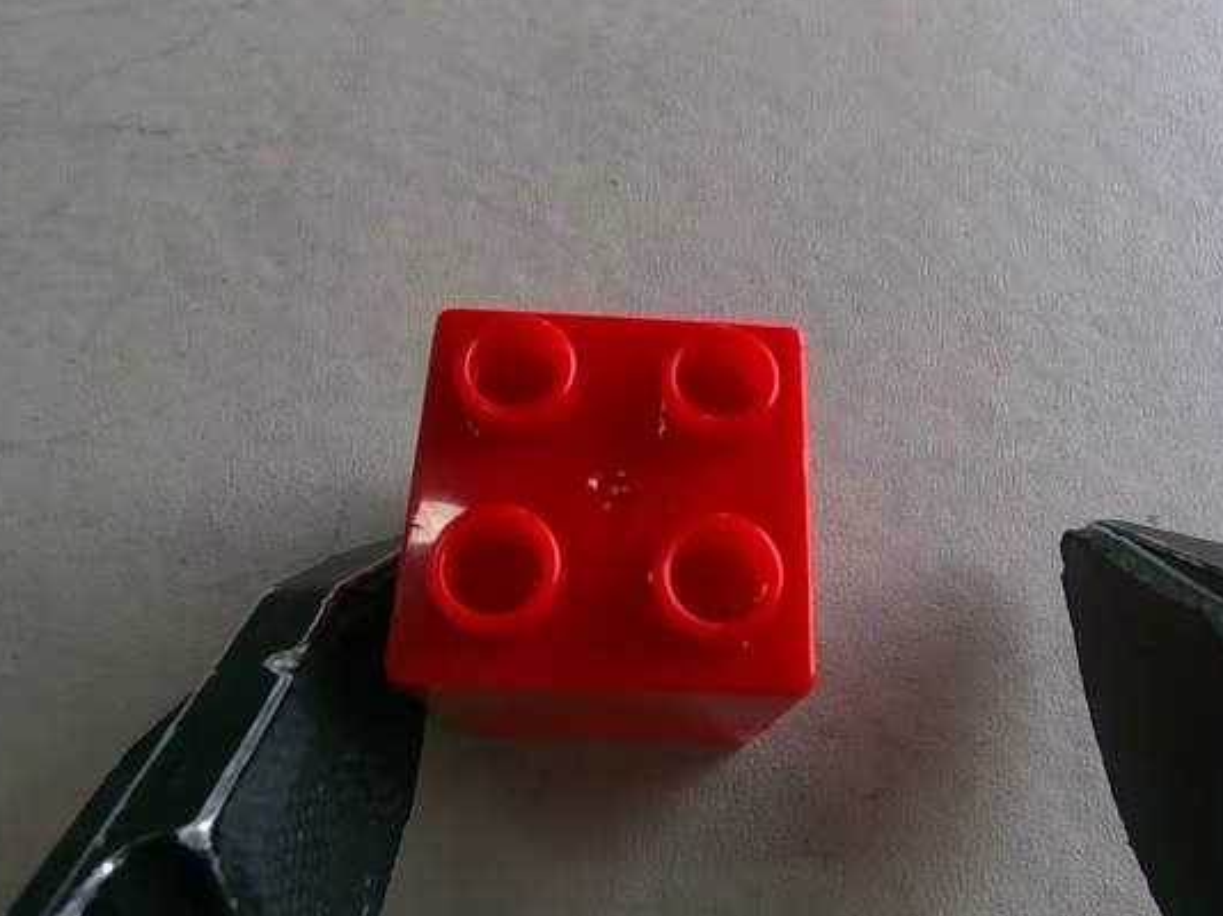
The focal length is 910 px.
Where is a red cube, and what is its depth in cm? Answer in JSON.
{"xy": [603, 571], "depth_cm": 7.1}
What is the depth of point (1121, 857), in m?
0.093
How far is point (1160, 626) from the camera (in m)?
0.076
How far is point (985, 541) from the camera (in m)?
0.107
